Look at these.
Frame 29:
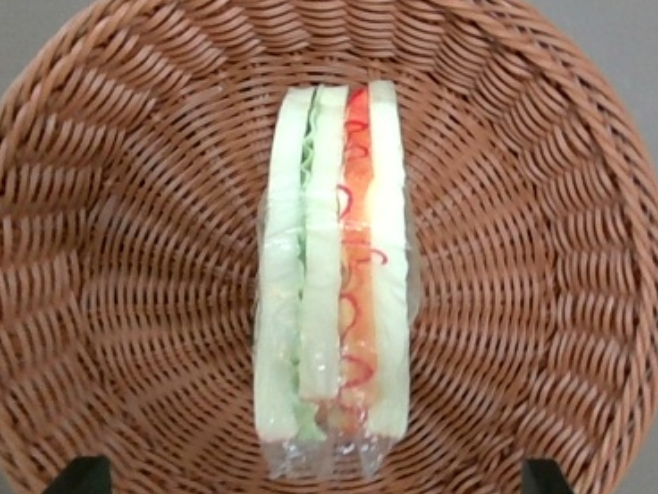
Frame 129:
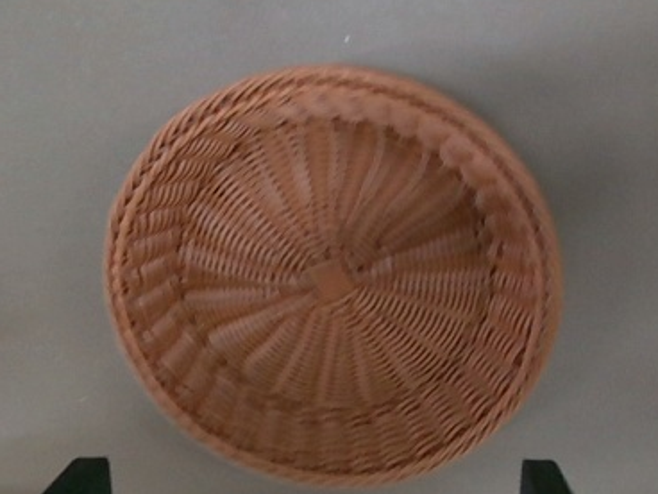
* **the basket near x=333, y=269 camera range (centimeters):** 48.6
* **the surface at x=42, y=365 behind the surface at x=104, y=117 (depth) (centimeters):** 7.4
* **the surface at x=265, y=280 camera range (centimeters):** 49.5
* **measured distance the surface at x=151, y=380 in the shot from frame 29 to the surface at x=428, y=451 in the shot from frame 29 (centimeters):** 13.5
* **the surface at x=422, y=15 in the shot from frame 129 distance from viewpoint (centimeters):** 43.5
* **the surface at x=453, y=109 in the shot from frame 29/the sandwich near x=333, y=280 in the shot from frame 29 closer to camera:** sandwich near x=333, y=280 in the shot from frame 29
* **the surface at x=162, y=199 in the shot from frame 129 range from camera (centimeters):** 45.4
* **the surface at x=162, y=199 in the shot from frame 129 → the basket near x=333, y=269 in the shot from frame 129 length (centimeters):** 12.4
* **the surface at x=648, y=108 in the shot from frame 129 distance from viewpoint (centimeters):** 43.8
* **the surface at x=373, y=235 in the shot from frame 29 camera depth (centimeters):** 23.5
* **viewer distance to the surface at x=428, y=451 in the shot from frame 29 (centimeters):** 33.0
